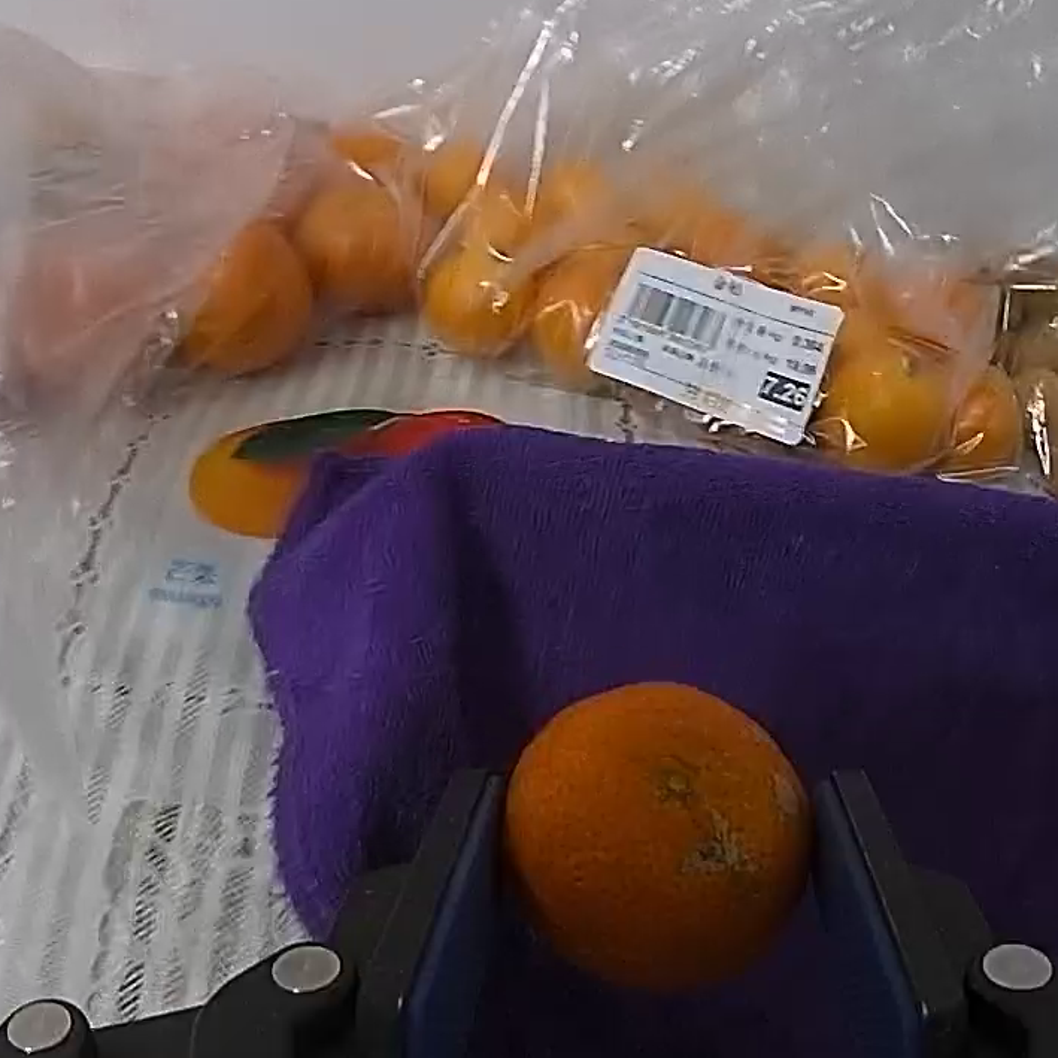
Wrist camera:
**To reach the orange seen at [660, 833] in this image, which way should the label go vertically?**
down

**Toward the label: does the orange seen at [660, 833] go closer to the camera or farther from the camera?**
farther

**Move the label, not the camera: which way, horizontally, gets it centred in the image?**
left

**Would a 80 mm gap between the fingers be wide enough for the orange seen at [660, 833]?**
yes

